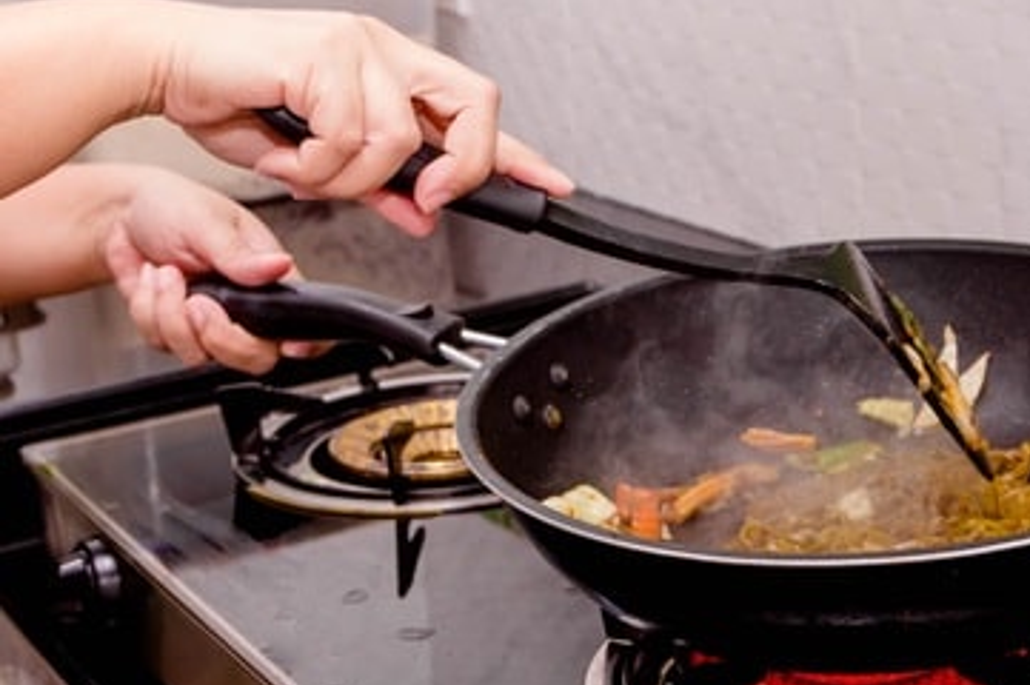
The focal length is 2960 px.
Tell me the width of the sliced carrot at column 714, row 489 in the real world. No need to be exact. approximately 12 mm
What is the distance between the wok rim at column 897, row 557 and the sliced carrot at column 714, row 489, measured point to point? No need to be exact. approximately 253 mm
Find the depth of the wok rim. No need to be exact. approximately 1034 mm
